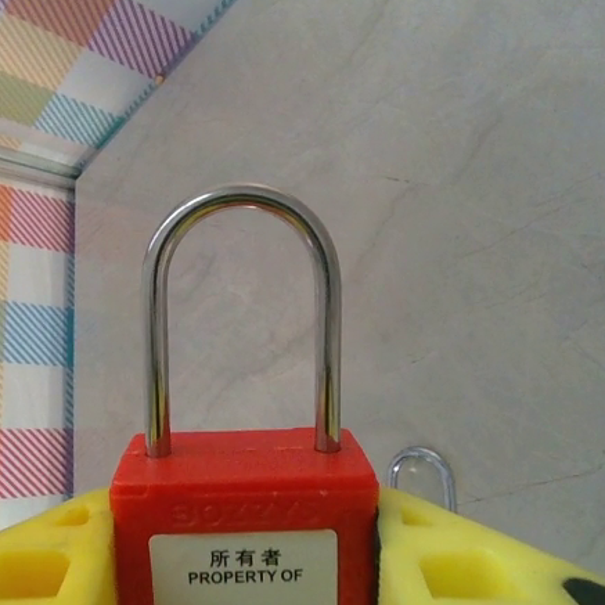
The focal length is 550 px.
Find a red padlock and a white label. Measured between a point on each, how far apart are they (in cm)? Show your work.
Red padlock: pixel (245, 548), depth ~ 7.9 cm
White label: pixel (230, 590), depth ~ 8.0 cm
Difference across the image ~ 0.7 cm
Depth difference = 8.0 - 7.9 = 0.1 cm
Straight-line distance = sqrt(difference across the image**2 + depth difference**2) = sqrt(0.7**2 + 0.1**2) = 0.7 cm
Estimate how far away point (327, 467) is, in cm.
8.3
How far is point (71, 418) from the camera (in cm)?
76.3
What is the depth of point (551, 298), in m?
0.259
